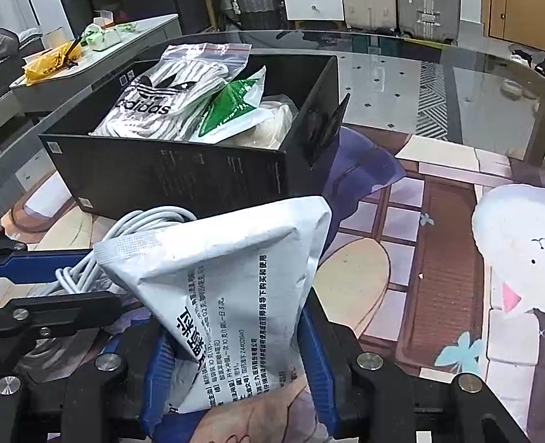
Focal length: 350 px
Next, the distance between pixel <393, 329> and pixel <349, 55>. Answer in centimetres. The distance is about 43.0 centimetres.
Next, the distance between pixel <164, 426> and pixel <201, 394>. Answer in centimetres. The distance is about 5.1 centimetres.
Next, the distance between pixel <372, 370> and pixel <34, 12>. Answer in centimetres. The distance is about 378.7 centimetres.
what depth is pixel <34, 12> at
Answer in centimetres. Roughly 227.5 centimetres from the viewpoint.
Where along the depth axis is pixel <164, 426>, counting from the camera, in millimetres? Roughly 131 millimetres.
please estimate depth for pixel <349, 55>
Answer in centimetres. Estimated at 46.1 centimetres.
